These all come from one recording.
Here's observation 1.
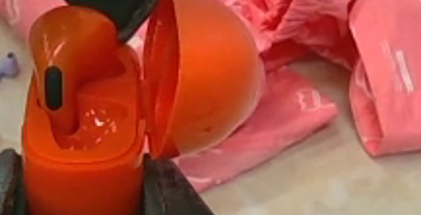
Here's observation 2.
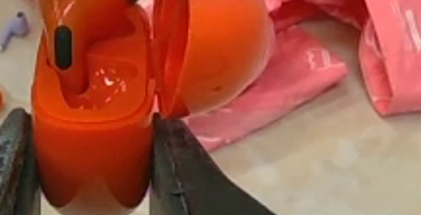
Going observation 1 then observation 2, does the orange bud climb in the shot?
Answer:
yes
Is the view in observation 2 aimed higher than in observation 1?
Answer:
no
